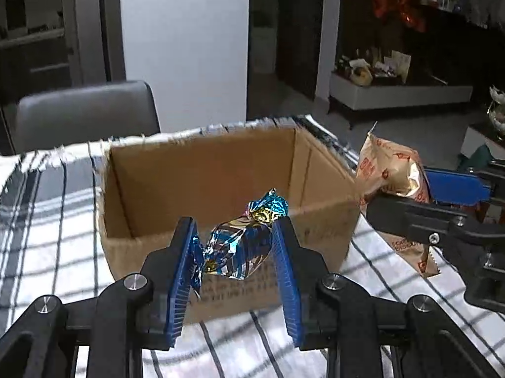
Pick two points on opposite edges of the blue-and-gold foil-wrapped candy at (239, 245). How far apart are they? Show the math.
Actual size ≈ 2.3 cm
Endpoints: (224, 222), (255, 269)
Apparent size = √((255 − 224)² + (269 − 222)²) = 56 px
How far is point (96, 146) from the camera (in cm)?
63.5
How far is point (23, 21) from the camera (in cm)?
271.7
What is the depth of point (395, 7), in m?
2.222
